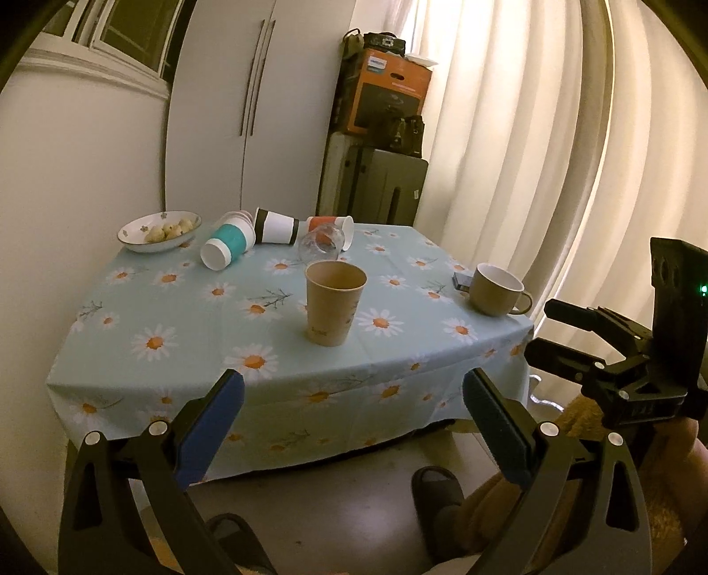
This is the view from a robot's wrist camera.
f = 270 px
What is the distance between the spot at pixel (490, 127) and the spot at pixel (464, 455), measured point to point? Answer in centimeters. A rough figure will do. The distance is about 126 cm.
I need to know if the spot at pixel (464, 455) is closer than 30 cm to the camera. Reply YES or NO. NO
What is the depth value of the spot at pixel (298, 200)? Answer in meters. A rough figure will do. 1.68 m, roughly.
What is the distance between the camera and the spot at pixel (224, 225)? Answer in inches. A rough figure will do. About 17 in from the camera.
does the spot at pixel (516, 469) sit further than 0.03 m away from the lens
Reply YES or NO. YES
